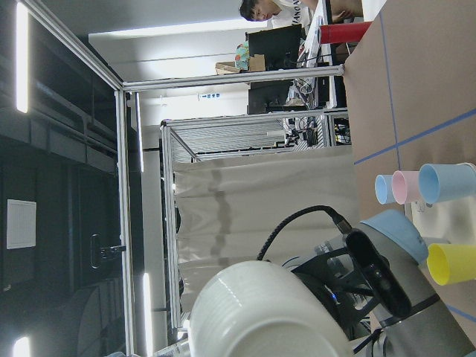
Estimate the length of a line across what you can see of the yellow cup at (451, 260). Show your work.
True size ≈ 7.0 cm
Edges: (451, 244), (451, 283)
Size in pixels = 283 − 244 = 39 px
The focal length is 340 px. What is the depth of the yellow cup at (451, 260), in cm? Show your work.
Depth = focal length × true size / size in pixels = 340 × 7.0 / 39 = 61.0 cm
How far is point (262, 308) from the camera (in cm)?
23.1
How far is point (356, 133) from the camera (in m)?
1.305
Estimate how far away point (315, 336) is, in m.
0.228
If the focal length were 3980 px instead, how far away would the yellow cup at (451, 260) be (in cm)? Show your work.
Depth = focal length × true size / size in pixels = 3980 × 7.0 / 39 = 714.4 cm
